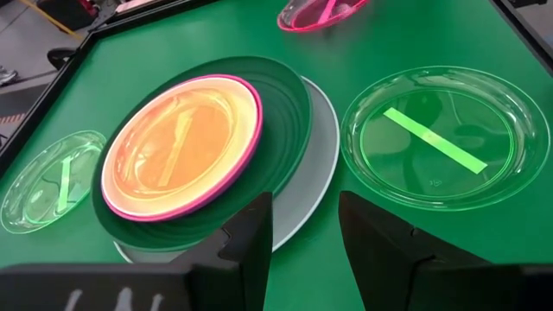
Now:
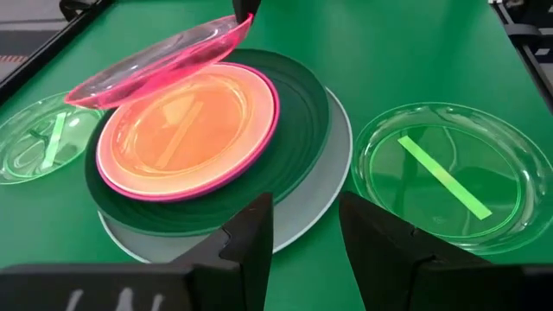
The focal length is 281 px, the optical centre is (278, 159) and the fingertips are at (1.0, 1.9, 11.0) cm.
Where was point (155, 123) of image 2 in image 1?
[151, 147]
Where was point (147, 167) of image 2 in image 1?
[149, 189]
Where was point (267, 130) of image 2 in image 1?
[254, 131]
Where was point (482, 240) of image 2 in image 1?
[479, 193]
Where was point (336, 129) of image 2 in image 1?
[320, 116]
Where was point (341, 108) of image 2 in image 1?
[322, 94]
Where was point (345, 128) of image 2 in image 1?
[329, 114]
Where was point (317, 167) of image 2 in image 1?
[308, 156]
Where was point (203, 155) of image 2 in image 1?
[200, 167]
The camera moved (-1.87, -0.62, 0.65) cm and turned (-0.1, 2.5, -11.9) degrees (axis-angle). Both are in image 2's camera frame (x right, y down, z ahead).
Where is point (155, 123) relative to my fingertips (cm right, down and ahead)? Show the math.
Match in image 1: (151, 147)
Lens distortion: small
With the camera's turn undone = (151, 147) rotated by (0.1, -2.5, 11.9) degrees = (141, 118)
Parallax in x = 141 - 155 = -14 px
Pixels from centre = 141 - 278 = -137 px
Depth = (focal length · move right - pixels from centre · move ahead) / parallax = (281 · (-1.87) - (-137) · 0.65) / (-14) = (-525.47 - (-89.05)) / (-14) = -436.42 / (-14) = 31.2 cm
Right of the camera = (x - centre x) · depth / focal length = (155 - 278) · 31.2 / 281 = -13.7 cm
Down from the camera = (y - centre y) · depth / focal length = (123 - 159) · 31.2 / 281 = -4.0 cm
Offset = (right, down, depth) - fingertips = (-13.7, -4.0, 31.2) - (1.0, 1.9, 11.0) = (-14.7, -5.9, 20.2) cm
Between the fingers? no
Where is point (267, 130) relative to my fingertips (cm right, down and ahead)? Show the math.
Match in image 1: (254, 131)
Lens distortion: small
With the camera's turn undone = (254, 131) rotated by (0.1, -2.5, 11.9) degrees = (248, 125)
Parallax in x = 248 - 267 = -19 px
Pixels from centre = 248 - 278 = -30 px
Depth = (focal length · move right - pixels from centre · move ahead) / parallax = (281 · (-1.87) - (-30) · 0.65) / (-19) = (-525.47 - (-19.5)) / (-19) = -505.97 / (-19) = 26.6 cm
Right of the camera = (x - centre x) · depth / focal length = (267 - 278) · 26.6 / 281 = -1.0 cm
Down from the camera = (y - centre y) · depth / focal length = (130 - 159) · 26.6 / 281 = -2.7 cm
Offset = (right, down, depth) - fingertips = (-1.0, -2.7, 26.6) - (1.0, 1.9, 11.0) = (-2.0, -4.6, 15.6) cm
Between the fingers? no
